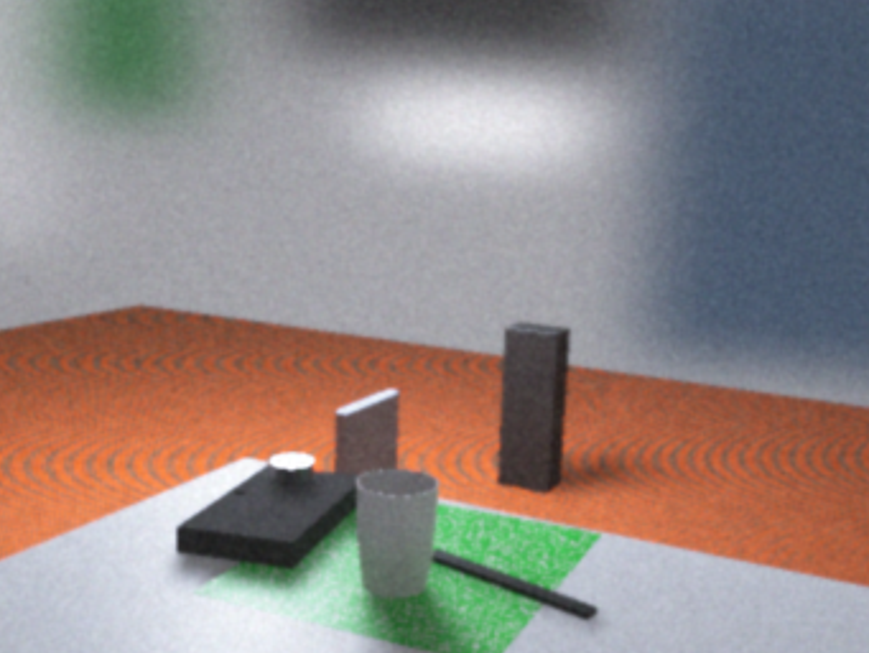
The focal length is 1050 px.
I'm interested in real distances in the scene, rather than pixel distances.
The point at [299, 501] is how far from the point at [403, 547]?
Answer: 20.7 cm
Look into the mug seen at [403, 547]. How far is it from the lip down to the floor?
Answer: 9.3 cm
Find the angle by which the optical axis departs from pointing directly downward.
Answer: 79 deg
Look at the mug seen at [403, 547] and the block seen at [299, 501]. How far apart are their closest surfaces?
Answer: 6.7 cm
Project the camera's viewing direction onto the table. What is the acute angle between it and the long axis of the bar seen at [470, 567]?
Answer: 49 deg
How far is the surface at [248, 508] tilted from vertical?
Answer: 89 deg
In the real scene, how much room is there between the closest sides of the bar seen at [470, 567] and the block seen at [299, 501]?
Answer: 11.3 cm
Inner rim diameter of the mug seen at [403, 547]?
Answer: 7.3 cm
